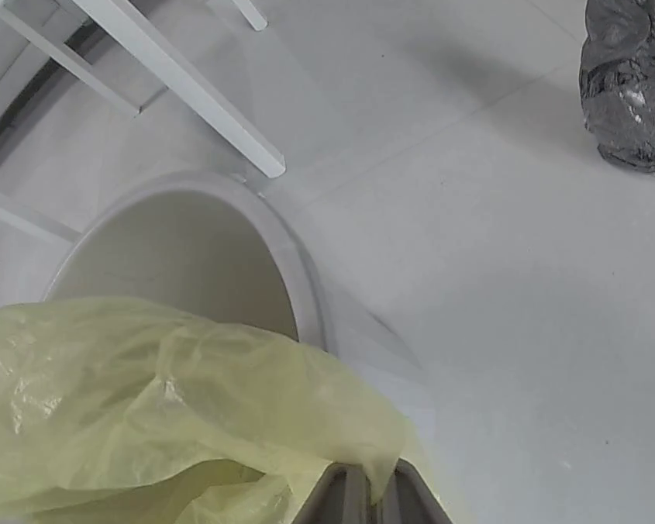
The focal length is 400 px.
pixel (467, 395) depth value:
12.7 in
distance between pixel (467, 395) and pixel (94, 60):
58.4 in
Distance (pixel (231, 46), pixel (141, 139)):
10.1 in
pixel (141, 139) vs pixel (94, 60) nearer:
Pixel (141, 139)
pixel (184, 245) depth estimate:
9.2 in
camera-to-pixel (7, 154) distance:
53.0 in
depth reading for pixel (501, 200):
14.4 in
